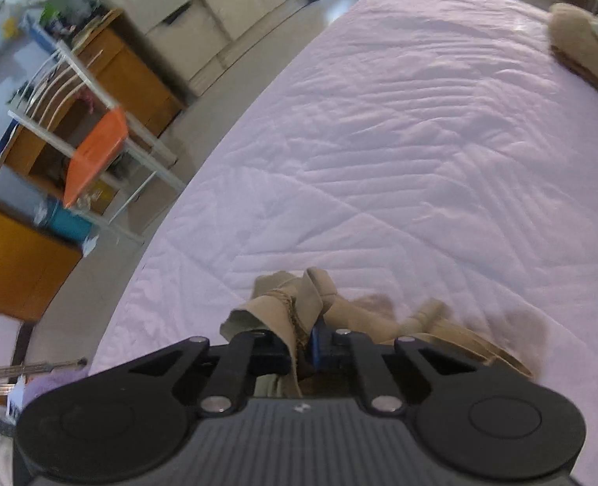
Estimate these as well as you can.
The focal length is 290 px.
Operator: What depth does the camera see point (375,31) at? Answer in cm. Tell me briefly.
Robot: Depth: 37.0 centimeters.
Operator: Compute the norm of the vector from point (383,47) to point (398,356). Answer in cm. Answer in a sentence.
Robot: It's about 43.0 centimeters.
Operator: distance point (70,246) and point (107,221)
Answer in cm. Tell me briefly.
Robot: Roughly 68.5 centimeters in a straight line.
